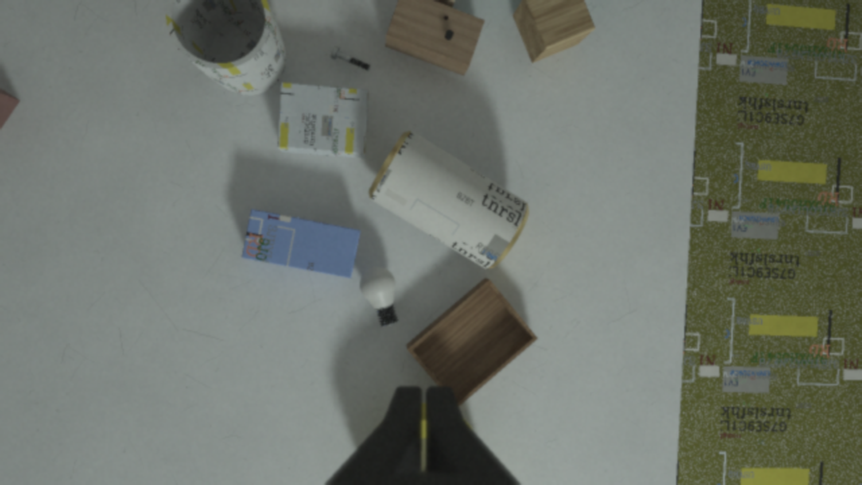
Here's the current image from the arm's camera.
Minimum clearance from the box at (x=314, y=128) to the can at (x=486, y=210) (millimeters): 19
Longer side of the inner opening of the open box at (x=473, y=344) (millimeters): 87
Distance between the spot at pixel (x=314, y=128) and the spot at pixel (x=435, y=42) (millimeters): 124
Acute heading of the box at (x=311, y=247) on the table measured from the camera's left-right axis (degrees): 11
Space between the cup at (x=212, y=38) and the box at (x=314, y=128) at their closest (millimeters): 9
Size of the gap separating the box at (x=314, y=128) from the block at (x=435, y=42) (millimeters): 47
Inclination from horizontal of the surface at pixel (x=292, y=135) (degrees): 0
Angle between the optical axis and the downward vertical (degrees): 6
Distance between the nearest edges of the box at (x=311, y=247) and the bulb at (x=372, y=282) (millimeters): 8
